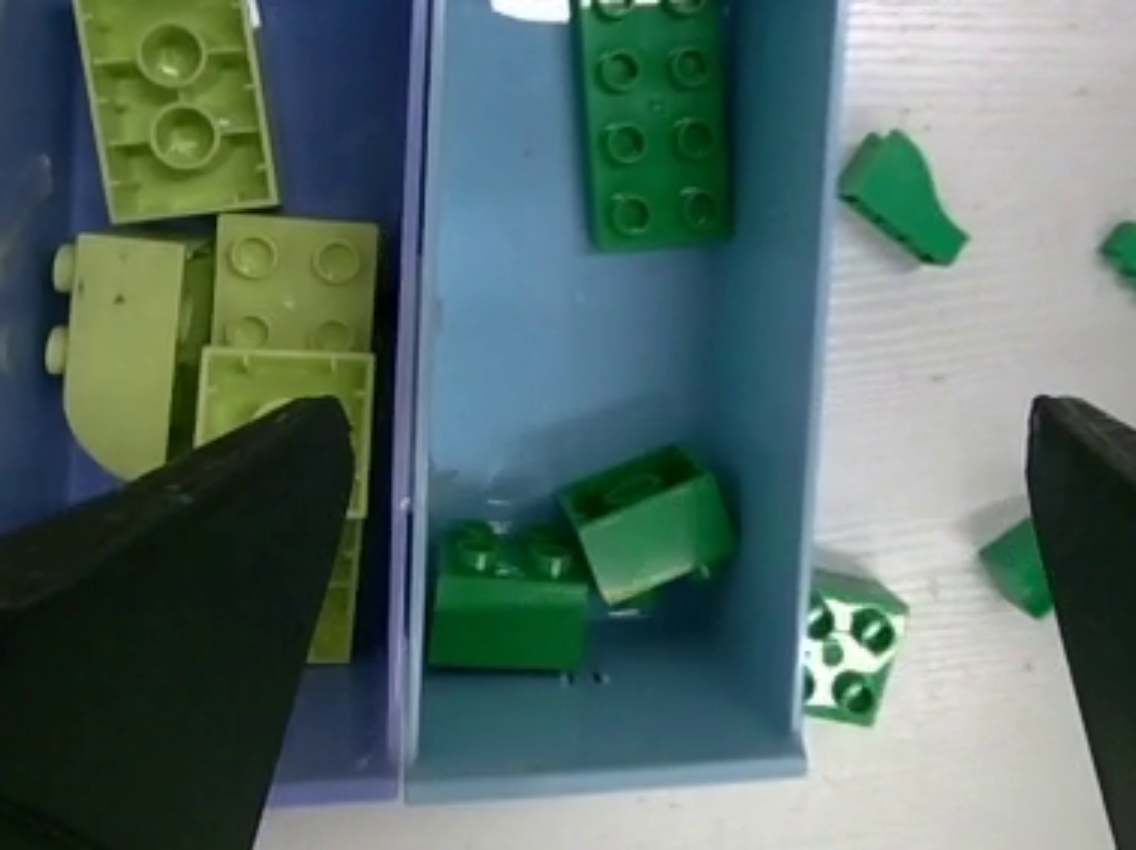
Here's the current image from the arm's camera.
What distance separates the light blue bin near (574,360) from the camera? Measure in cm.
27.7 centimeters from the camera.
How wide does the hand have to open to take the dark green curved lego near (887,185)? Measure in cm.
Maybe 1.8 centimeters.
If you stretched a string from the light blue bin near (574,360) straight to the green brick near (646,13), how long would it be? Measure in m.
The distance is about 0.081 meters.
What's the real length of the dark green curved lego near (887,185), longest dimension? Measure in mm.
That's around 34 millimeters.
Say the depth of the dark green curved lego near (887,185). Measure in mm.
It's about 280 millimeters away.
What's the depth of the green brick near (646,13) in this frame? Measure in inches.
10.4 inches, roughly.
